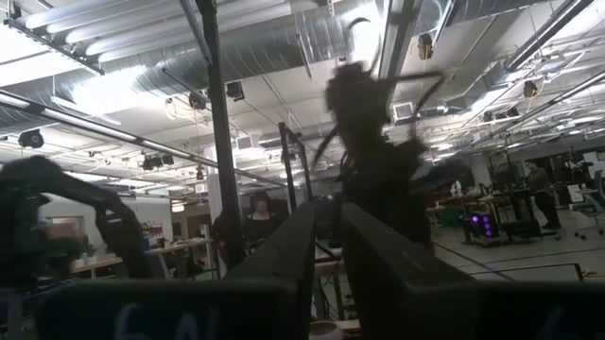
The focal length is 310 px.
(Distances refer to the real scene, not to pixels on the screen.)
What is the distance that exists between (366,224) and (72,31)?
2.70 meters

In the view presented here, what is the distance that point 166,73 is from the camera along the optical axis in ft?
8.49

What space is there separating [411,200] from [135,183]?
5454 mm

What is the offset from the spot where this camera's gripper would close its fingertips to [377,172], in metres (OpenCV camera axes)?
(0.087, -0.014, 0.280)

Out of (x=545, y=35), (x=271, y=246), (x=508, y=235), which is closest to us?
(x=271, y=246)

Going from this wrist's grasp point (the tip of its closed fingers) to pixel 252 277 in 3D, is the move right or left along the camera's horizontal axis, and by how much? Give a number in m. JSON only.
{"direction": "left", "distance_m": 0.020}

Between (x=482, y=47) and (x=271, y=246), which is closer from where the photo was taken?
(x=271, y=246)

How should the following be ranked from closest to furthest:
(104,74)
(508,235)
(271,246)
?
(271,246), (104,74), (508,235)

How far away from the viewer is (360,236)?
0.08 m

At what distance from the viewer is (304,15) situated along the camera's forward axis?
231.6 cm

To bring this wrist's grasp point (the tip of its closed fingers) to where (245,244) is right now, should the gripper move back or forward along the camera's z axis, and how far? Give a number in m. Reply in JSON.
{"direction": "forward", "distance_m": 0.715}

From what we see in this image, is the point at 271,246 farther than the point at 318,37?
No

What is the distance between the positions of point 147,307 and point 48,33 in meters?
2.77

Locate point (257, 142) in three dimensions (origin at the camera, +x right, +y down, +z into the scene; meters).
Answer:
(-0.697, -0.437, 4.996)

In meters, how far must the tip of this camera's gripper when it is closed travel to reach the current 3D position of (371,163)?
0.30

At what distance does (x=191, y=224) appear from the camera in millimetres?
5038

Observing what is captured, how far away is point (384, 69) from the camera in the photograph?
2.81 meters

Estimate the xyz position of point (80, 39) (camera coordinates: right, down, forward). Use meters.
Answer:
(-1.525, -0.902, 2.112)

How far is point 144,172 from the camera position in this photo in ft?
16.68

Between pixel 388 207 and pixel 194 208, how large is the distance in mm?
5123

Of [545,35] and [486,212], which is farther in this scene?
[486,212]

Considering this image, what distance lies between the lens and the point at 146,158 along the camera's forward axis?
505.5 centimetres

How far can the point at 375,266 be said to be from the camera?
0.07 metres

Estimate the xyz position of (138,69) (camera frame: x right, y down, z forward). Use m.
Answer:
(-1.325, -0.815, 2.497)

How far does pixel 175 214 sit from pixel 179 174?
0.68m

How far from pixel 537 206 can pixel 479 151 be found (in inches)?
48.24

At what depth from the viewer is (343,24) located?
242.4 cm
